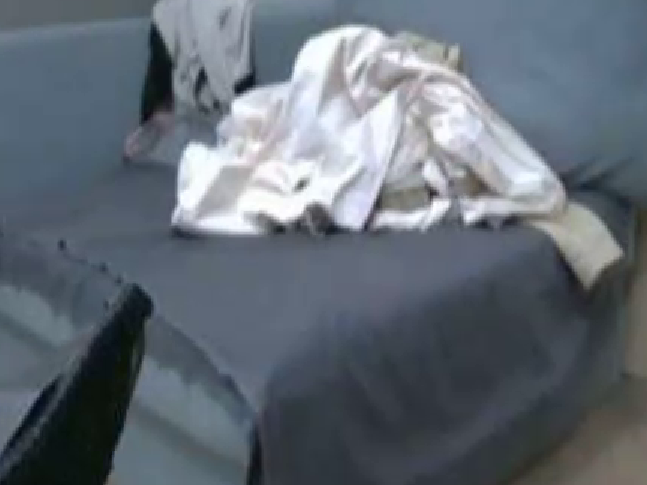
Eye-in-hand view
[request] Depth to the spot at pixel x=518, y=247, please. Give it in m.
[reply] 0.953 m
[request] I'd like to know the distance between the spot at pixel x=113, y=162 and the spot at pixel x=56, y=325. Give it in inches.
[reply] 29.8 in
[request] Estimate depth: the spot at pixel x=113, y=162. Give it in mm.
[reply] 1860 mm
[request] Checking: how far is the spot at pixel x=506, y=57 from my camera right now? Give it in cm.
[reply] 114.2 cm
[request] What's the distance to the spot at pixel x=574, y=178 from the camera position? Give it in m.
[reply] 1.087 m
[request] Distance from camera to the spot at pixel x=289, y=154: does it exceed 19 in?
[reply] Yes
